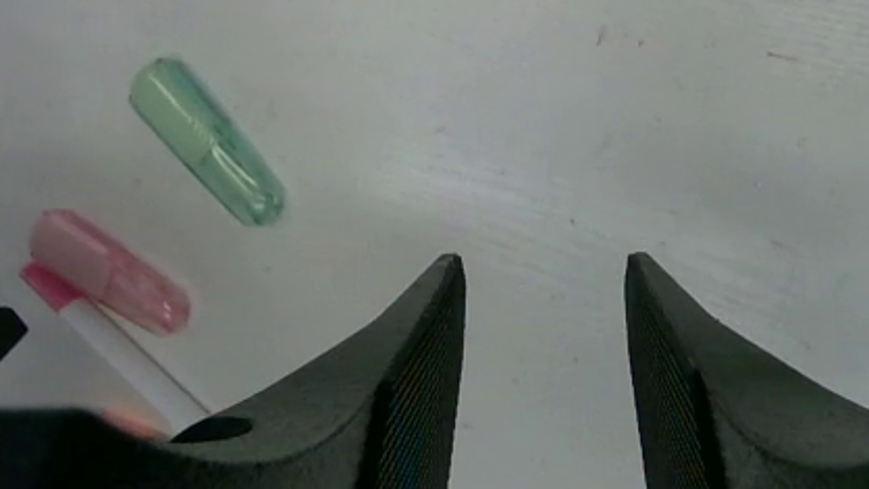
Say someone nudges the green-capped pen at (169,94) straight away from the middle of the picture. Would it slide right or left?
1. right
2. left
2
Cutting the print down the middle and keeping only the left piece, would you still have most of the green-capped pen at (169,94)?
1. yes
2. no
1
If you read the image row by row starting at the bottom edge, which of the green-capped pen at (169,94) or the pink cap at (67,244) comes up first?
1. the green-capped pen
2. the pink cap
2
